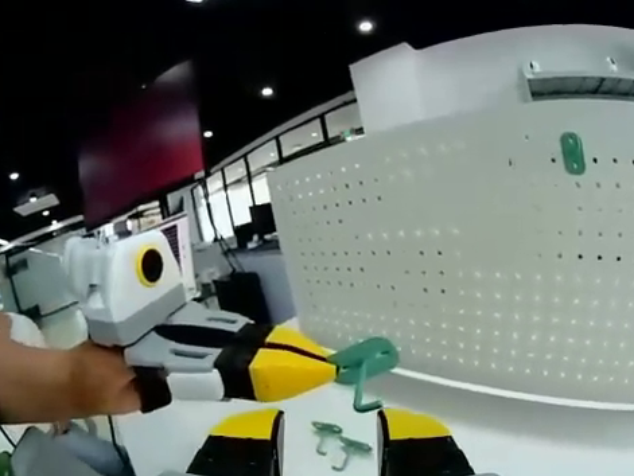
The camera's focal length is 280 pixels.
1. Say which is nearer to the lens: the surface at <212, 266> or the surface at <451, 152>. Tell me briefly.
That's the surface at <451, 152>.
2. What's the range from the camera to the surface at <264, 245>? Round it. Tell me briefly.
About 277 cm from the camera.
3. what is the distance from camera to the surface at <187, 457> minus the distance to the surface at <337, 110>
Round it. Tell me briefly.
That's about -353 cm.
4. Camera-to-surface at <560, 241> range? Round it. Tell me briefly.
Around 22 cm.
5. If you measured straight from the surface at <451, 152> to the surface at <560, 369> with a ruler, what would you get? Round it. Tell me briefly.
Just about 30 cm.
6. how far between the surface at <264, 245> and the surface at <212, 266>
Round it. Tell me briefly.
Straight line: 239 cm.
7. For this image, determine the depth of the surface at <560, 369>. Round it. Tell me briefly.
Roughly 23 cm.
